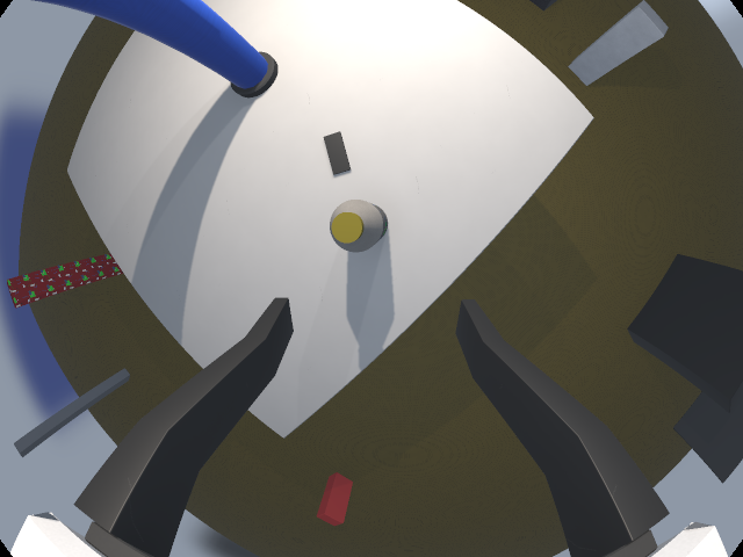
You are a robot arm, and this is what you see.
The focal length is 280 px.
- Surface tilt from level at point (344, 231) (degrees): 0°
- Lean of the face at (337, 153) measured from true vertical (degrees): 90°
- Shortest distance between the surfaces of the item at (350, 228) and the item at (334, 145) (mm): 57 millimeters
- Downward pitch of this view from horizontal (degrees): 76°
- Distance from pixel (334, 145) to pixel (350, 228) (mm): 207 millimeters
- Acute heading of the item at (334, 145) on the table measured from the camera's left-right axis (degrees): 75°
